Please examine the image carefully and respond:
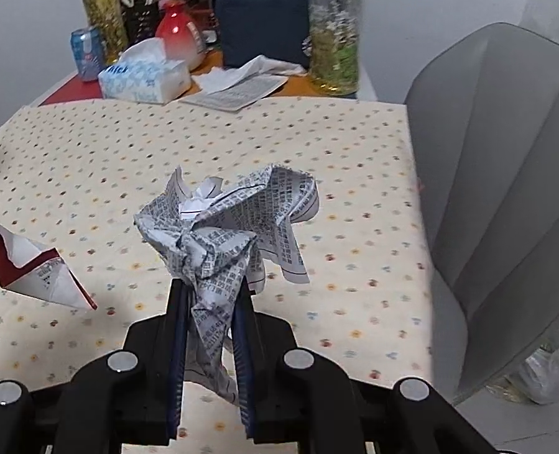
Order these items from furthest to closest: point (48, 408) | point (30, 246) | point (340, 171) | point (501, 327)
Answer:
1. point (501, 327)
2. point (340, 171)
3. point (30, 246)
4. point (48, 408)

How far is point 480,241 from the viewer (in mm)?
618

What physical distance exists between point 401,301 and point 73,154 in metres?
0.459

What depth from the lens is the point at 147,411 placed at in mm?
66

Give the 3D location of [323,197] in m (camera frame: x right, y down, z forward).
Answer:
(0.047, -0.031, 0.412)

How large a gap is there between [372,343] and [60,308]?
0.268 m

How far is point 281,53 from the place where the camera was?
641 mm

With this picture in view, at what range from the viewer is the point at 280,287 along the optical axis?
12.83 inches

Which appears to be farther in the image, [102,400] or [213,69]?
[213,69]

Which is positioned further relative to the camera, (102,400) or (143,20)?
(143,20)

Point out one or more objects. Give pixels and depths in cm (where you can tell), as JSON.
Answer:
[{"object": "crumpled printed paper", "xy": [236, 223], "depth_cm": 12.7}, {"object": "grey chair", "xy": [533, 186]}, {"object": "dotted tablecloth", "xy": [142, 161], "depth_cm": 46.3}]

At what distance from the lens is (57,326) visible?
0.929 ft

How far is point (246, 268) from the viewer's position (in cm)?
11.3

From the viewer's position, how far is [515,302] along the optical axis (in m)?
0.489

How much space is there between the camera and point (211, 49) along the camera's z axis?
773 mm

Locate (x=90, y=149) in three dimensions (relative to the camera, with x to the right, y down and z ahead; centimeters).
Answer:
(-26.5, -10.7, 48.4)

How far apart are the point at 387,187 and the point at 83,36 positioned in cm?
64.3

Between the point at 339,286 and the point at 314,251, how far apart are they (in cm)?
4.5
